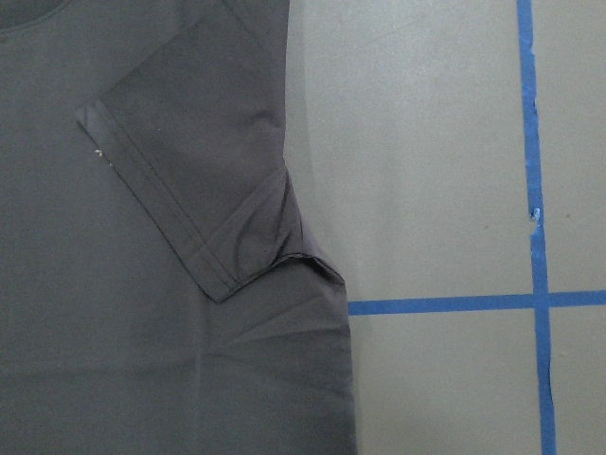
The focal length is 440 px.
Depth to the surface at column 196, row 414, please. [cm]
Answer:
Roughly 30.9 cm
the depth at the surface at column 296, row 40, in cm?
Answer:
Roughly 31.4 cm
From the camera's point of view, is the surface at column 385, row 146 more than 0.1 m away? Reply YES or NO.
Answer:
YES
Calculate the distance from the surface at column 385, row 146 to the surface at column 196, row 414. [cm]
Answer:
Roughly 23.2 cm
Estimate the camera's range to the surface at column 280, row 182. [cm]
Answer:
Roughly 30.7 cm
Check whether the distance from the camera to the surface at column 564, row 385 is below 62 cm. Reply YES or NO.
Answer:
YES
